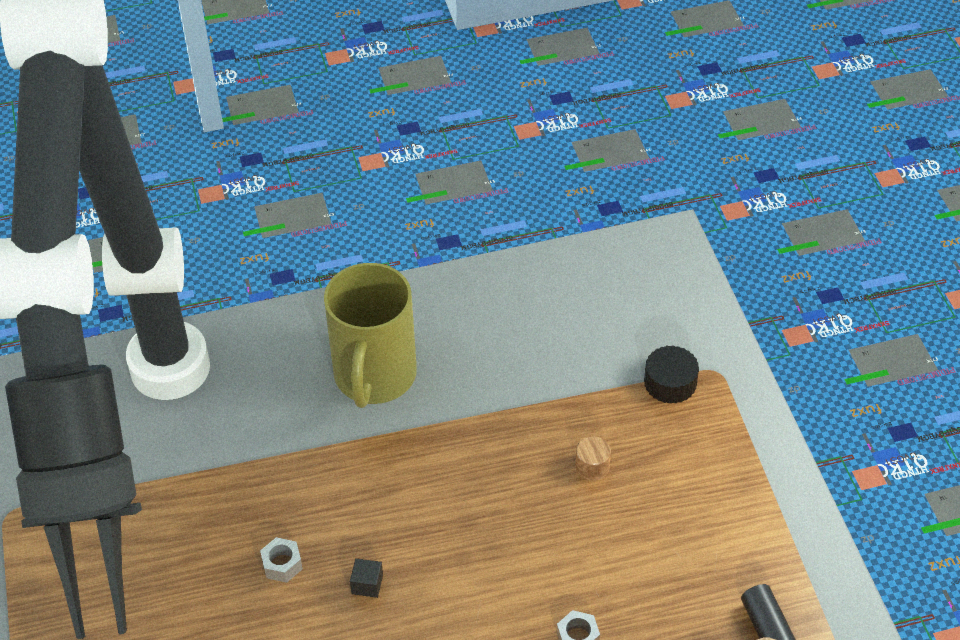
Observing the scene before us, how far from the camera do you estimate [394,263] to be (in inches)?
115.40

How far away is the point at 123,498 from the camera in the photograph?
3.953ft

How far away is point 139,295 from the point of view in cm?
151.0

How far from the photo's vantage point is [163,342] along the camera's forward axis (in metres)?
1.562

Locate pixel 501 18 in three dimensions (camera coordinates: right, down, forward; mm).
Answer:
(42, -588, 3318)

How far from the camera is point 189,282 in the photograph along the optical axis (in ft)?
9.547

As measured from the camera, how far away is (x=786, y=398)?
2.735 m

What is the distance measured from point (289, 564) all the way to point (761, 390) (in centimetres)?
47.3

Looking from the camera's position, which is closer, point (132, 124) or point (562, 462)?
point (562, 462)

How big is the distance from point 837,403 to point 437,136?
2.947 feet

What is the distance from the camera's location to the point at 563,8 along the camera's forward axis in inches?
131.54

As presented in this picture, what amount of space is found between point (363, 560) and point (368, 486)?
9.5 cm

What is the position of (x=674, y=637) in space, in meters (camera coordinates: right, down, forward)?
(0.164, 0.268, 1.436)

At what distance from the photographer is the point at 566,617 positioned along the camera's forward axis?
1430mm

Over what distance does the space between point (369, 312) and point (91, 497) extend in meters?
0.478

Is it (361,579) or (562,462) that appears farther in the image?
(562,462)

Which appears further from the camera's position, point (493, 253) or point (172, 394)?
point (493, 253)

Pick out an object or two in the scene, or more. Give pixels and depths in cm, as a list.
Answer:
- cube [366,577]: 145.0 cm
- cap [671,374]: 158.3 cm
